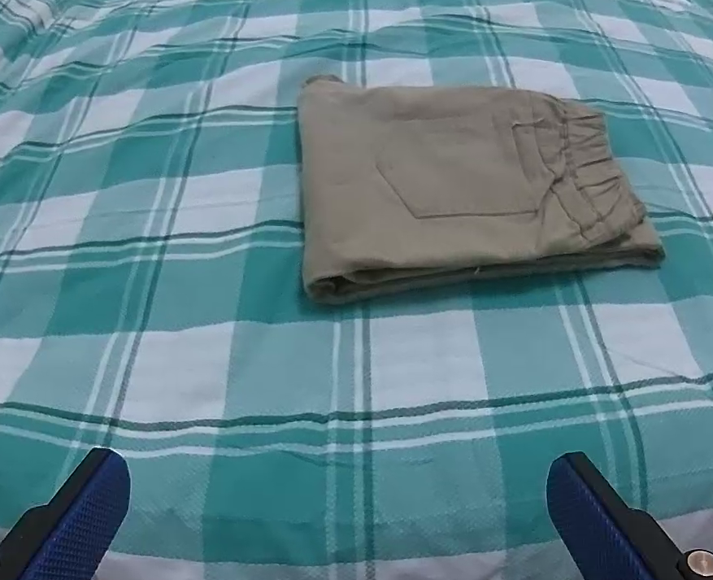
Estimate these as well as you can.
depth margin the spot at (473, 150) over the spot at (504, 443): 14.2 cm
the spot at (262, 533) or the bed @ (15, 259) in front: The spot at (262, 533)
range the spot at (473, 150) to the bed @ (15, 259): 44.5 cm
Distance (the spot at (312, 553), the spot at (647, 332)): 28.3 cm
measured distance the spot at (615, 128) to the spot at (504, 443): 38.7 cm
the spot at (615, 128) depth beyond the spot at (312, 553): 22.6 cm
the spot at (380, 414) depth from viewpoint: 30.8 cm
